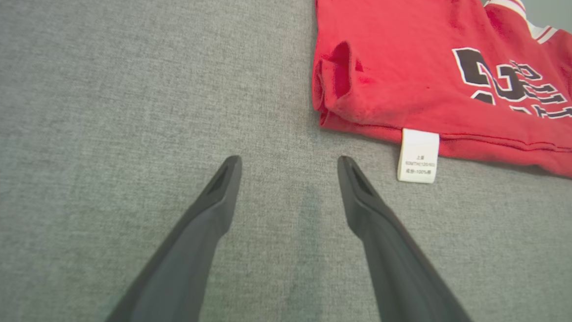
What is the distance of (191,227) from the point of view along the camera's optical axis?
70mm

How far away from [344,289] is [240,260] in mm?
51

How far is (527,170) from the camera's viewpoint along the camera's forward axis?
0.18 m

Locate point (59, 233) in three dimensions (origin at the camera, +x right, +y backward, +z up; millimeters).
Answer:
(-85, -86, -27)

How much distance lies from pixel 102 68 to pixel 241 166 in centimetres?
8.4

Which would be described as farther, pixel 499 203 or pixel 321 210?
pixel 499 203

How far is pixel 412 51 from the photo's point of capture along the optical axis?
183 millimetres

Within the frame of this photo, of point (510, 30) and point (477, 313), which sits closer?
point (477, 313)

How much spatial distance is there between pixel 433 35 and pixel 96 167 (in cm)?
25.7

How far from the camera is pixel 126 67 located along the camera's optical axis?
113 millimetres

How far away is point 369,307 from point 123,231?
11.4 cm

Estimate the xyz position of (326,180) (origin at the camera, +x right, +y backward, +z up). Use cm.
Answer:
(2.1, -12.7, -1.0)

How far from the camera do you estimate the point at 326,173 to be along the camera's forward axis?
0.13 meters

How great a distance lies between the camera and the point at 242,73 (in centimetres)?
13.2

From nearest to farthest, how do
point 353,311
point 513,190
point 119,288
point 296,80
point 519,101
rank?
point 119,288
point 353,311
point 296,80
point 513,190
point 519,101

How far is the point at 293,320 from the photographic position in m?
0.10

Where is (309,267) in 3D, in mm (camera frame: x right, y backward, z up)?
(11, -112, -49)

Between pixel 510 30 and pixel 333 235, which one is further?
pixel 510 30

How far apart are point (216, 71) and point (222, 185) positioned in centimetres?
7.2

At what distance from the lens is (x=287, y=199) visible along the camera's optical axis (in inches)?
4.64

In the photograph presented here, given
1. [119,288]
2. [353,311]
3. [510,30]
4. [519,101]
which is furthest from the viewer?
[510,30]

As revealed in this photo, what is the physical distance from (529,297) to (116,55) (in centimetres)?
27.9

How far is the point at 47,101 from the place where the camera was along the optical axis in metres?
0.10
